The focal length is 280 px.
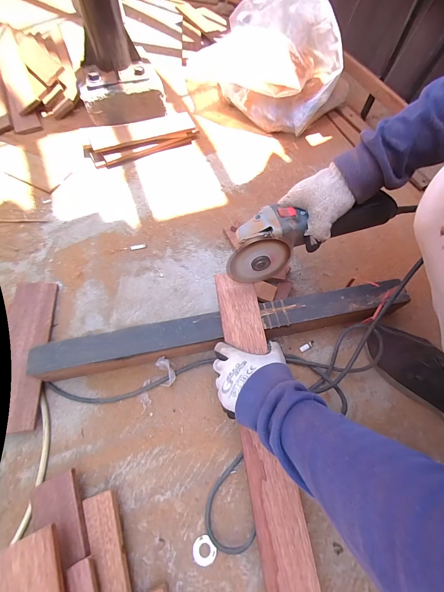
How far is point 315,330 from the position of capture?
531 mm

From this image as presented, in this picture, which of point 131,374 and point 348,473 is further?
point 131,374

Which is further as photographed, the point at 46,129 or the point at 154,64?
the point at 154,64

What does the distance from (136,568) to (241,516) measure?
0.152 metres

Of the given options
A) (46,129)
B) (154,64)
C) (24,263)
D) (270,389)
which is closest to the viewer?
(270,389)

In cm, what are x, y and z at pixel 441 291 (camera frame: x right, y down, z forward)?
(24.0, -0.5, 30.5)

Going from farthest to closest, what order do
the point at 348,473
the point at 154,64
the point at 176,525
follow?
the point at 154,64, the point at 176,525, the point at 348,473

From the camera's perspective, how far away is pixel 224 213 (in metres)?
0.647

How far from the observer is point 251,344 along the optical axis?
17.16 inches

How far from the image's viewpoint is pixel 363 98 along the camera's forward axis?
2.904ft

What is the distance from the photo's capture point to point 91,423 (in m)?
0.447

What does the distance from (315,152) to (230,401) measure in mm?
694

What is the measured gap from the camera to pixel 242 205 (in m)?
0.664

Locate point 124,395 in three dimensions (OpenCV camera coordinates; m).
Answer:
(-0.161, 0.165, 0.463)

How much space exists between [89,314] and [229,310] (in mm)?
274

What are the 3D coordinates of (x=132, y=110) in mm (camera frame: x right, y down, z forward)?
(-224, -466, 699)

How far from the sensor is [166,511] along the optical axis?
401 millimetres

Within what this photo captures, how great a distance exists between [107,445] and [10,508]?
14.5 cm

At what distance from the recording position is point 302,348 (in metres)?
0.510

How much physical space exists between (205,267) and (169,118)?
453 mm

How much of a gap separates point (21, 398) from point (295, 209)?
0.508m

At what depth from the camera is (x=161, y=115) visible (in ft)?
2.391

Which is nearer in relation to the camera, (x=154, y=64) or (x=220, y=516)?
(x=220, y=516)
